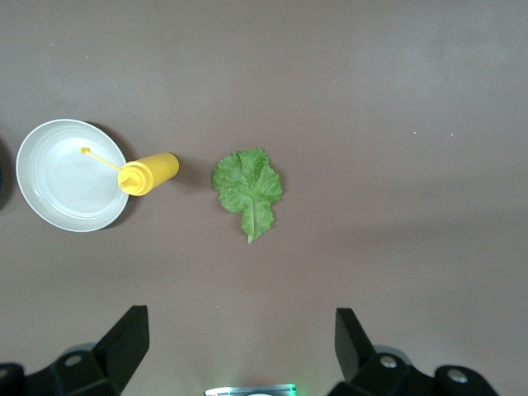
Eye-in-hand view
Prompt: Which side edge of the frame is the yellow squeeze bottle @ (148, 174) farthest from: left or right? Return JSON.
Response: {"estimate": "right"}

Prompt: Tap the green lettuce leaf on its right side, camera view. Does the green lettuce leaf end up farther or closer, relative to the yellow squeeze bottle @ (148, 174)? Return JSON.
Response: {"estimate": "closer"}

